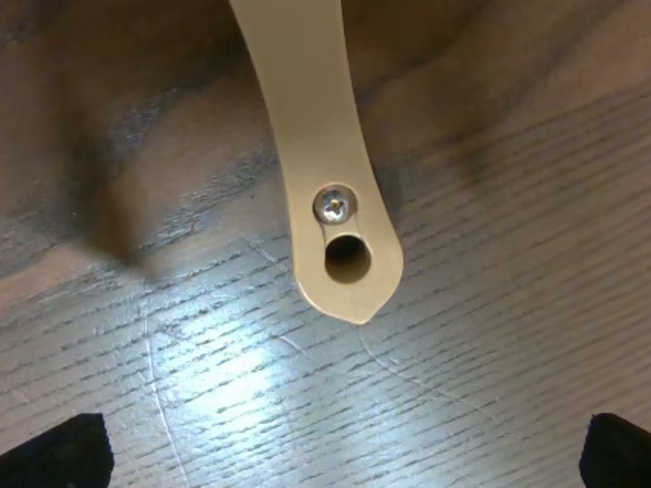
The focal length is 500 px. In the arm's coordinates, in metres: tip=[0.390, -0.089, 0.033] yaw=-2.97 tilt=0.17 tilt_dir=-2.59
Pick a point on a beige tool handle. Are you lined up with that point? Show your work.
Beige tool handle: at (349, 260)
Where the gripper would land: (317, 344)
Offset right in the picture ≈ 0.006 m
Offset up in the picture ≈ 0.028 m
Picture right, in the arm's axes = (cos(yaw), sin(yaw)) = (cos(-2.97), sin(-2.97)) = (-0.985, -0.171)
Picture up, in the arm's axes = (-sin(yaw), cos(yaw)) = (0.171, -0.985)
Move = offset right × picture right + offset up × picture up = 0.006 × (-0.985, -0.171) + 0.028 × (0.171, -0.985) = (-0.001, -0.029) m
Goal = tip + move = (0.390, -0.089) + (-0.001, -0.029) = (0.389, -0.118) m
Distance to move = √((-0.001)² + (-0.029)²) = 0.029 m
Lined up (within 0.02 m)? 0.029 ≥ 0.02, so no
